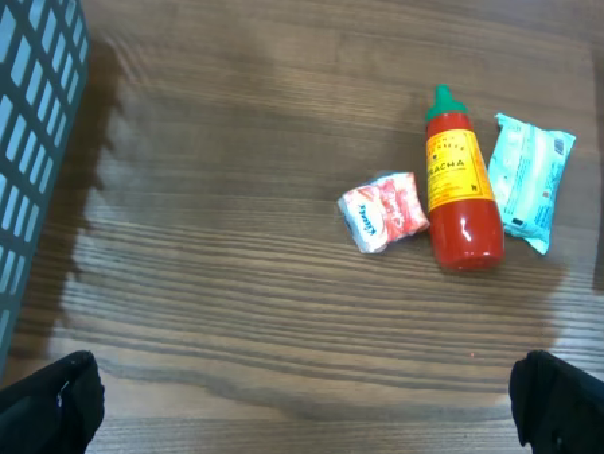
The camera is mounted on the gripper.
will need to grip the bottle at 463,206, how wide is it 0.050 m
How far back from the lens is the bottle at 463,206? 0.365 m
